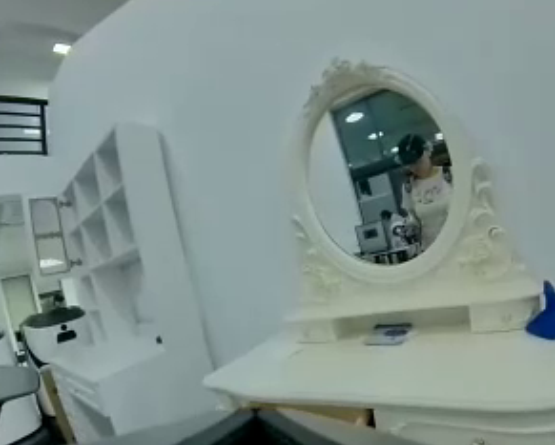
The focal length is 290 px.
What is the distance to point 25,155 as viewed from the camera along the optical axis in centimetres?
258.2

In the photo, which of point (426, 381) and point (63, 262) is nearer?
point (426, 381)

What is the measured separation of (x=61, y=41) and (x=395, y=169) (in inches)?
217.20

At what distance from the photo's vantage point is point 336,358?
71.2 cm

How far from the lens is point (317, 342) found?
856 mm

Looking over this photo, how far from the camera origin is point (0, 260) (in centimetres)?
280.9

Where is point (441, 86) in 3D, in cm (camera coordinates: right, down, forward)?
(47.0, -39.7, 75.8)

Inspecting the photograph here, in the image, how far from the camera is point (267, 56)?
1.09 meters

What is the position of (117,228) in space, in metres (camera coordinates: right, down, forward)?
(-0.858, 0.014, 1.421)

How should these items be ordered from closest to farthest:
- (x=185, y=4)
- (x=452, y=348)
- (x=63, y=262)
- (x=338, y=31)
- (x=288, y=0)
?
(x=452, y=348) < (x=338, y=31) < (x=288, y=0) < (x=185, y=4) < (x=63, y=262)

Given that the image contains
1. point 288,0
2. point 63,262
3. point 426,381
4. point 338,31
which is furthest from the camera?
point 63,262

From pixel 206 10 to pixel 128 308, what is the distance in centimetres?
181.6

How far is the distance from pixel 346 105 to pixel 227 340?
1118 mm

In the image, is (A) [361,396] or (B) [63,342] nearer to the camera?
(A) [361,396]

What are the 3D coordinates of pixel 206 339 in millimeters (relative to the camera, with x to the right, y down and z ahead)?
(-363, 598, 1380)

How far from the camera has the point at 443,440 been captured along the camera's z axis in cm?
40.1

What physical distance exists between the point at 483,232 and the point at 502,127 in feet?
0.95

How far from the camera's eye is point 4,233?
9.472ft

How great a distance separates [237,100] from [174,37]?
680 millimetres

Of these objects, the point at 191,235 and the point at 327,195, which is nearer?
the point at 327,195

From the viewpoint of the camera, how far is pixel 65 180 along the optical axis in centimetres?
245.5

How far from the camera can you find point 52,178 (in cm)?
278.2

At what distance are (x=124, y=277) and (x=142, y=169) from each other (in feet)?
2.77
